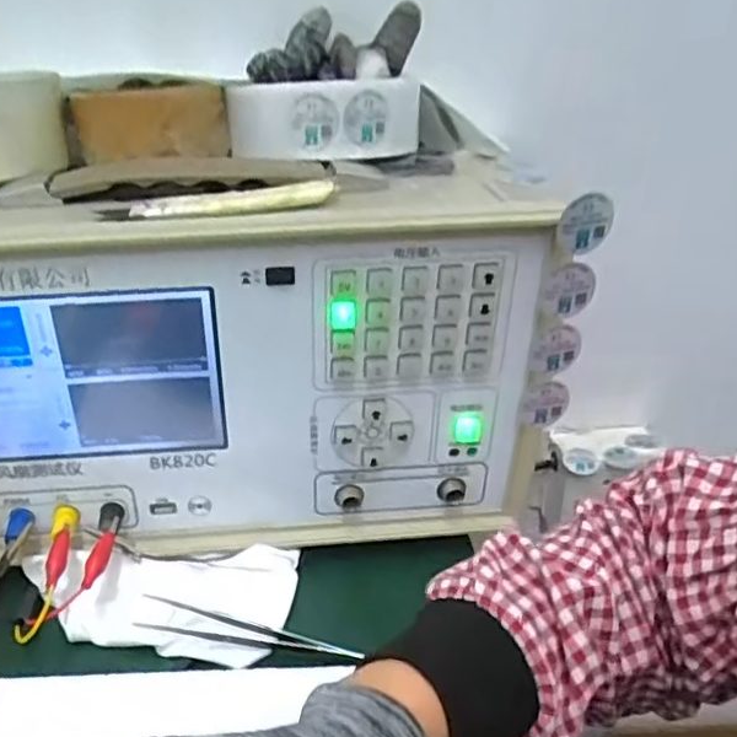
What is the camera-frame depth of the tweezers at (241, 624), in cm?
37.9
